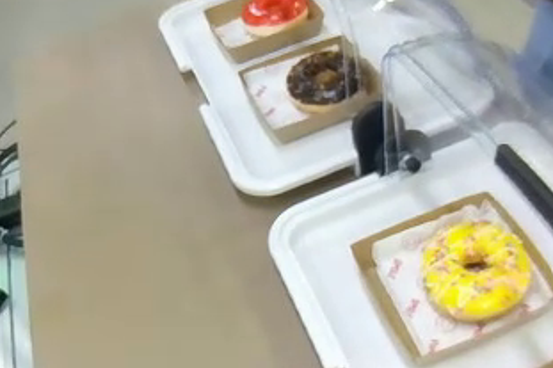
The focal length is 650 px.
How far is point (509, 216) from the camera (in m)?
0.529
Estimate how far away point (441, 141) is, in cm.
61.2
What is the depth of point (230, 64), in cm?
82.5
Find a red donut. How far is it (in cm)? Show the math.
Location: (274, 11)
Edges: (242, 12), (308, 12)
Size in pixels = 308 - 242 = 66 px
Actual size: about 9.1 cm
Depth = focal length * actual size / size in pixels = 650 * 9.1 / 66 = 89.6 cm
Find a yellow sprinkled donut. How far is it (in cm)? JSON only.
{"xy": [475, 264], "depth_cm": 50.8}
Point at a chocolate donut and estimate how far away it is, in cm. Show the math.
Location: (326, 79)
Edges: (288, 92), (359, 68)
Size in pixels = sqrt((359 - 288)^2 + (92 - 68)^2) = 75 px
Actual size: about 8.8 cm
Depth = focal length * actual size / size in pixels = 650 * 8.8 / 75 = 76.3 cm
